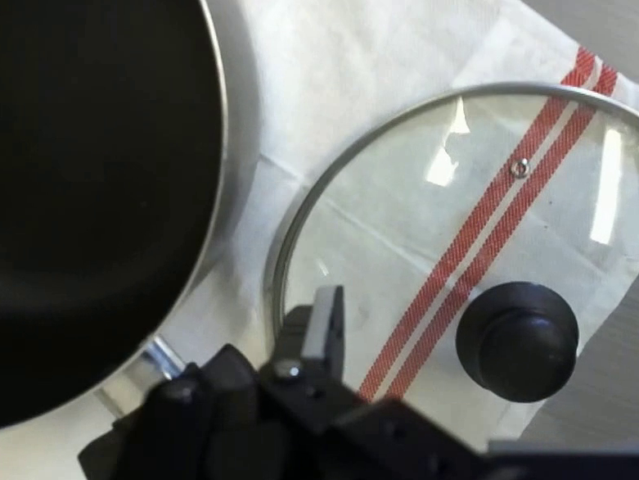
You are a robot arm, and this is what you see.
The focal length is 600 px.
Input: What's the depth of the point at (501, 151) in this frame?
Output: About 11.7 in.
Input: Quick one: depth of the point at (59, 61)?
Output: That's 12.5 in.
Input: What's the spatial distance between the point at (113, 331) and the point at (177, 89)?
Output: Close to 4.8 in.
